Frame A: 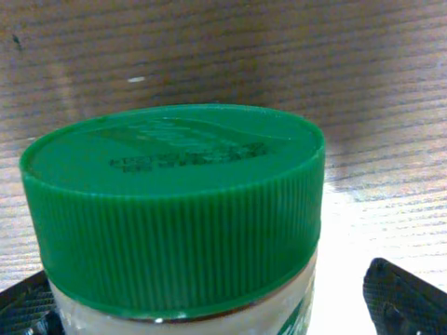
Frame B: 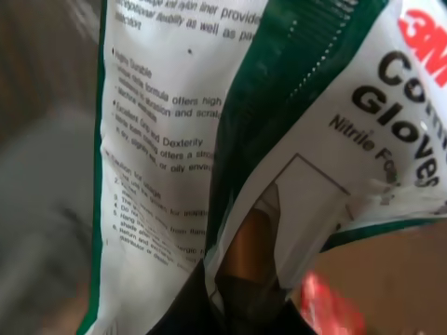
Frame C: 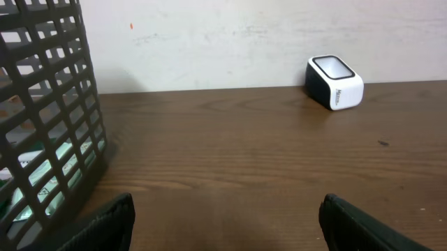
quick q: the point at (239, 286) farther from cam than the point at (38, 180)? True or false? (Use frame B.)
False
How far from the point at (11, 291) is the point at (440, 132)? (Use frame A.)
Approximately 13.5 centimeters
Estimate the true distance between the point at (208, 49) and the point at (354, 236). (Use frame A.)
Approximately 9.0 centimeters
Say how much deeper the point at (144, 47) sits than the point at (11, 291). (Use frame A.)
Approximately 2.4 centimeters
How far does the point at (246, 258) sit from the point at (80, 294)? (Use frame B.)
Approximately 44.4 centimeters
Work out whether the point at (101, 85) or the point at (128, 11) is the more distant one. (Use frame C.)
The point at (101, 85)
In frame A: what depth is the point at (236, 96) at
Approximately 9.9 centimeters
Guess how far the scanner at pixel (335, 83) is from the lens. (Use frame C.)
Approximately 46.7 centimeters
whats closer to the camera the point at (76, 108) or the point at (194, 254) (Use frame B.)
The point at (194, 254)
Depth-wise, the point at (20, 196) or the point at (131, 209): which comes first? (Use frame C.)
The point at (131, 209)
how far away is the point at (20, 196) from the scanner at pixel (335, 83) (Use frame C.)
Approximately 51.3 centimeters
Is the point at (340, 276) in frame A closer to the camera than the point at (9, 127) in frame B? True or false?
True
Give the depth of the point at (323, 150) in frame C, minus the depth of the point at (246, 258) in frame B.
30.8 centimeters
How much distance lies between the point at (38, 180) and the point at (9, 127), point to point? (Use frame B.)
Approximately 9.3 centimeters
